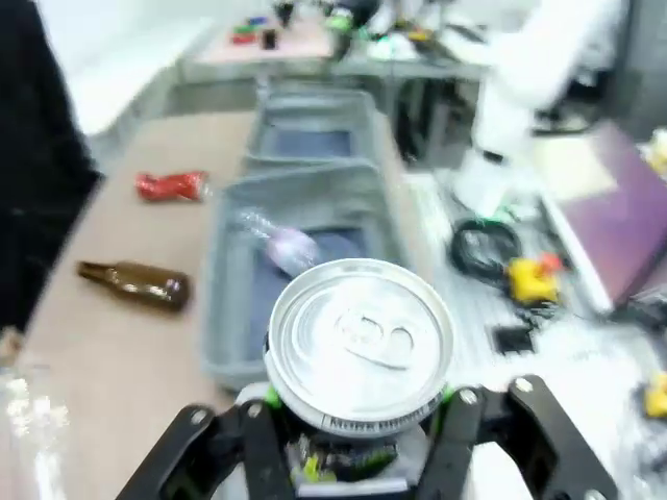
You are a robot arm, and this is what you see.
farther from lens, the spot at pixel x=417, y=385 or the spot at pixel x=101, y=128: the spot at pixel x=101, y=128
the spot at pixel x=466, y=347 camera distance: 0.596m
the spot at pixel x=466, y=347 distance from the spot at pixel x=50, y=209: 0.789m
camera range to the spot at pixel x=515, y=368: 0.566m
real distance the spot at pixel x=515, y=368 to the spot at pixel x=417, y=385: 0.571m
distance camera to the spot at pixel x=50, y=209: 0.563m
